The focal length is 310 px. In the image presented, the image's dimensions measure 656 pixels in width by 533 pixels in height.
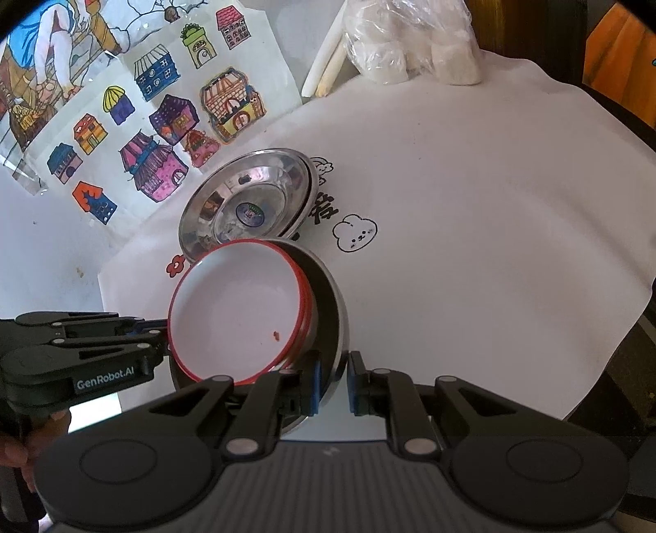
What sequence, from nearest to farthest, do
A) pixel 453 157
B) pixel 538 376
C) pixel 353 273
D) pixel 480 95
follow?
pixel 538 376 → pixel 353 273 → pixel 453 157 → pixel 480 95

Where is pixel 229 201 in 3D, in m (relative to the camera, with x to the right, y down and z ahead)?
(-0.124, -0.100, 0.345)

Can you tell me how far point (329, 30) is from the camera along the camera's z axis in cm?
34.8

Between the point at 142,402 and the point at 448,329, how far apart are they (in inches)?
12.60

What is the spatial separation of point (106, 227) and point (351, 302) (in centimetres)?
39.9

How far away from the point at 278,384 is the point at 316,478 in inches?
1.71

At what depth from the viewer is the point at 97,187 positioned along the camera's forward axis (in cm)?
32.3

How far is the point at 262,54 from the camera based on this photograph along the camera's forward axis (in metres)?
0.334

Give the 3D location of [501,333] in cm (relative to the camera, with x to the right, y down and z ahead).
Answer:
(12.8, 3.7, 20.3)

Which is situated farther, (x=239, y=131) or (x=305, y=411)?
(x=239, y=131)

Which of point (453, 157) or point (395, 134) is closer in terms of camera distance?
point (453, 157)

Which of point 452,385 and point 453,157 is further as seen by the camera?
point 453,157

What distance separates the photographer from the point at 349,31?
32.4cm

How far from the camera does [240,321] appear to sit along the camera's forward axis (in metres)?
0.163

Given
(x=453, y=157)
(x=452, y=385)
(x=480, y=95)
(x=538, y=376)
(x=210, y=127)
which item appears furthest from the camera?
(x=210, y=127)

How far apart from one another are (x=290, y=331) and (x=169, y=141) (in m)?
0.368

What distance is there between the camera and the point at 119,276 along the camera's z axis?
0.379m

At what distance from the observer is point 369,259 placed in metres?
0.267

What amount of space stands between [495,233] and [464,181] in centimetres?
6.8

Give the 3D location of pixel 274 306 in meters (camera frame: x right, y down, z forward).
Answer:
(-0.030, 0.012, 0.159)

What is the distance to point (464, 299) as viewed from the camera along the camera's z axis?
224mm

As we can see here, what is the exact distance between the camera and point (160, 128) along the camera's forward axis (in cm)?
33.0

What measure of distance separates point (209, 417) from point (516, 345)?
213 millimetres
